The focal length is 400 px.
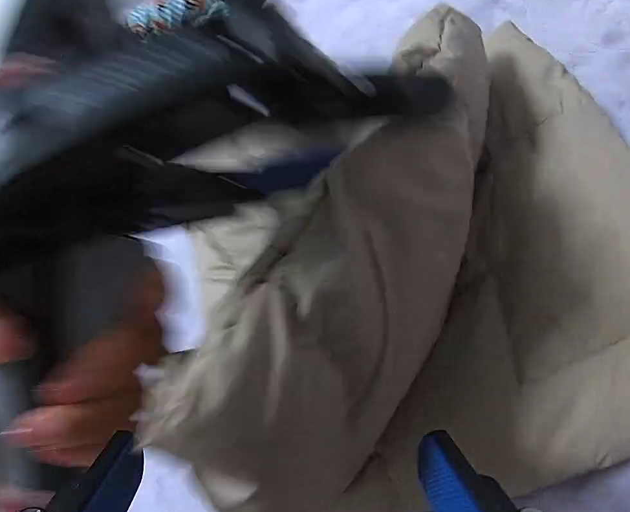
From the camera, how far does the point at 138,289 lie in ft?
0.39

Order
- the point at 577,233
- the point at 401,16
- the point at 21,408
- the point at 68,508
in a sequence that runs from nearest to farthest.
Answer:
the point at 68,508, the point at 21,408, the point at 577,233, the point at 401,16

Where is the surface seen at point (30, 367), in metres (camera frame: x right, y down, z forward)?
(-0.082, 0.029, 0.091)

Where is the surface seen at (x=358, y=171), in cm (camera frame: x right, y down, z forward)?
(1.5, -2.9, 13.3)

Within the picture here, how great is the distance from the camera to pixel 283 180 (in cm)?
15.8

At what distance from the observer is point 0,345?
0.08 metres

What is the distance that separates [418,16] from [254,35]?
1.065 ft

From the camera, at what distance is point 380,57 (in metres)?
0.34

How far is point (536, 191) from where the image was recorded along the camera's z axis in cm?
18.2

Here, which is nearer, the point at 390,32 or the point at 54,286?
the point at 54,286

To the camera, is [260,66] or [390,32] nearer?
[260,66]

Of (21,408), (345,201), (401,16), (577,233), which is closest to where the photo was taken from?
(21,408)

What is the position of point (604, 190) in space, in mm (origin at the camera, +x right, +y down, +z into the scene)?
(142, -39, 156)

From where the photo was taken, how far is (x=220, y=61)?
0.07 metres

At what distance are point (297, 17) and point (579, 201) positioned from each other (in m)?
0.46

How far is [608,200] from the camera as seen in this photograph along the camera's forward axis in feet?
0.51

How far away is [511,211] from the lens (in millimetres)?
190

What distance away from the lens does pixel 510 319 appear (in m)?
0.17

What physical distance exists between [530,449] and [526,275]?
0.08 metres

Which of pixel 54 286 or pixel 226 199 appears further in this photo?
pixel 226 199

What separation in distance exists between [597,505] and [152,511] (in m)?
0.44

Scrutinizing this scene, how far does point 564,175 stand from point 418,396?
13.7 centimetres

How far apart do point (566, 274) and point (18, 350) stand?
0.708 ft
